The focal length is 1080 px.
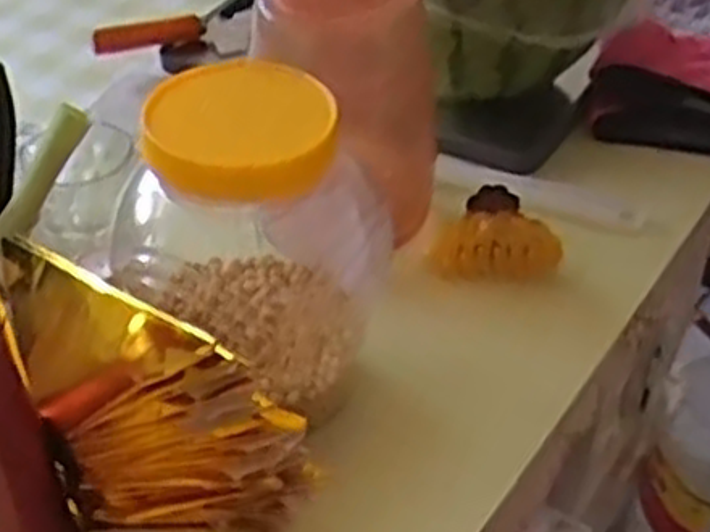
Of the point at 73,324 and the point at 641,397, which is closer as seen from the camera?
the point at 73,324

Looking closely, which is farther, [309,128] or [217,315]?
[217,315]

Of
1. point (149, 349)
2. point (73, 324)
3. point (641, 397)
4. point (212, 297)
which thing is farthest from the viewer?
point (641, 397)

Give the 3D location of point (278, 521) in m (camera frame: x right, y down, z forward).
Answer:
(-0.040, 0.132, 0.549)

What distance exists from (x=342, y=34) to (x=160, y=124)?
0.147m

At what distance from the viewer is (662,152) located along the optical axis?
0.835 m

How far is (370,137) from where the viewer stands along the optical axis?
71.9 cm

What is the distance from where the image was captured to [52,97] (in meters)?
0.902

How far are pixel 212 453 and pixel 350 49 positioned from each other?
26.6 centimetres

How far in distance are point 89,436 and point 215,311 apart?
12.6 cm

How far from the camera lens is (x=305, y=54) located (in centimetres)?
66.4

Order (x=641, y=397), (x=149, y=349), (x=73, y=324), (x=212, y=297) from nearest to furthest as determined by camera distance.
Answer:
(x=149, y=349)
(x=73, y=324)
(x=212, y=297)
(x=641, y=397)

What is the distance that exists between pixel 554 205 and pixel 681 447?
474mm

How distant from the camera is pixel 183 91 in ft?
1.785

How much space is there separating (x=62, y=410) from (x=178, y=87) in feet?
0.569

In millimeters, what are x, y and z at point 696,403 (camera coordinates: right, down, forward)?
(329, 136, 1090)

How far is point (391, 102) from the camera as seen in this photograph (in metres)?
0.692

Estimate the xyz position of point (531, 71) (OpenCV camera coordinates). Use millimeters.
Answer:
(125, -139, 805)

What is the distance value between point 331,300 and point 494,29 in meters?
0.246

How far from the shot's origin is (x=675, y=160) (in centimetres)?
82.6

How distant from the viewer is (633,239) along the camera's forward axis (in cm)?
75.8

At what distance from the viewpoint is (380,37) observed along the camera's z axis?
0.642 metres

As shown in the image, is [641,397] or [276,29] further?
[641,397]
